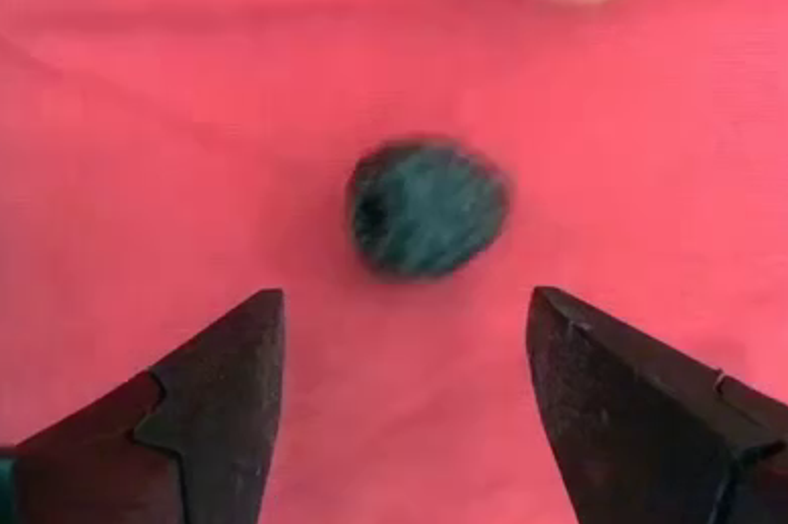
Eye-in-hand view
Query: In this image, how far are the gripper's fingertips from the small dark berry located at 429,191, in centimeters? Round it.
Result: Around 2 centimeters to the small dark berry located at 429,191.
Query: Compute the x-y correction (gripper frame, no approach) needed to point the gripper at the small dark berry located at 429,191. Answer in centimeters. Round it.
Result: To center the small dark berry located at 429,191 on the tool axis, the gripper moves 1 centimeter to the right and 2 centimeters up.
